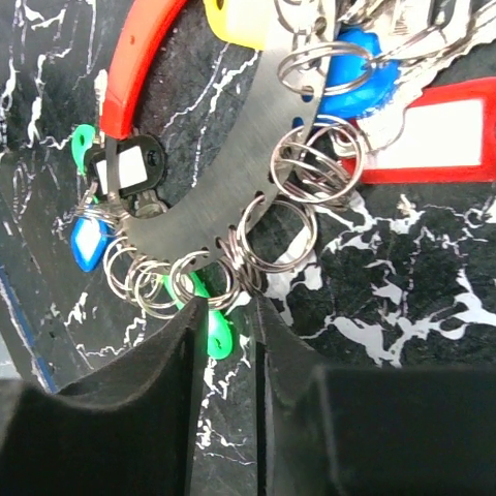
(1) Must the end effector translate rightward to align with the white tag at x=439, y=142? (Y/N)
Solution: Y
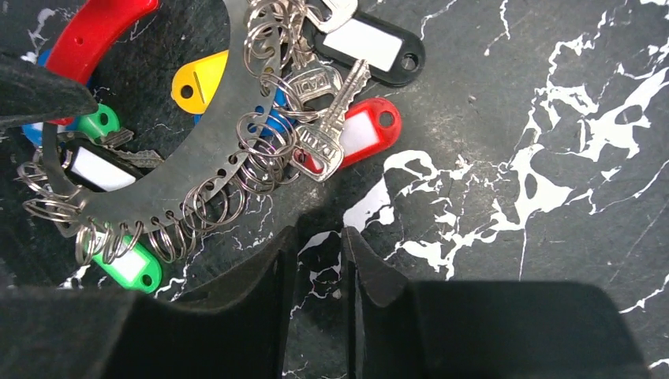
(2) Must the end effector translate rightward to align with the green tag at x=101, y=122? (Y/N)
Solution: N
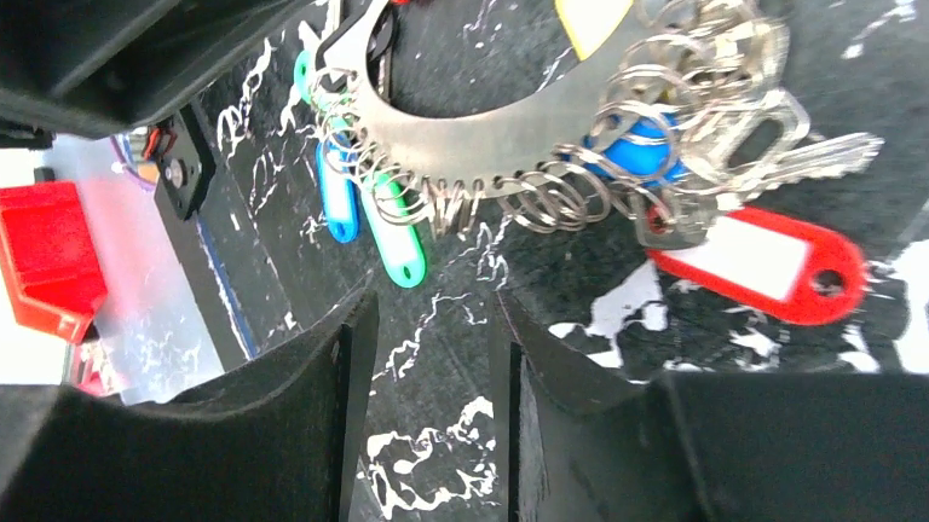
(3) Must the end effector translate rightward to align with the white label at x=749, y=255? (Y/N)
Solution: Y
